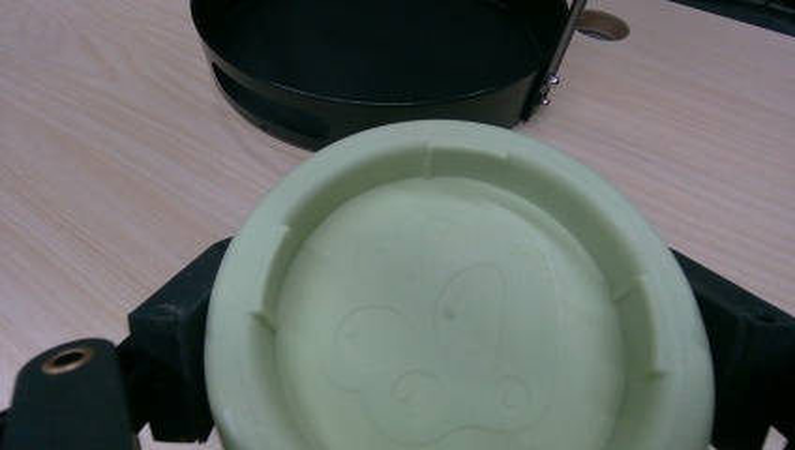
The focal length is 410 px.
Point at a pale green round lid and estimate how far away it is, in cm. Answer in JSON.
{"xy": [454, 312], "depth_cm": 7.6}
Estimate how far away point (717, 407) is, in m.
0.066
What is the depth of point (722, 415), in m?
0.065
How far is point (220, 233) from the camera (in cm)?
20.5
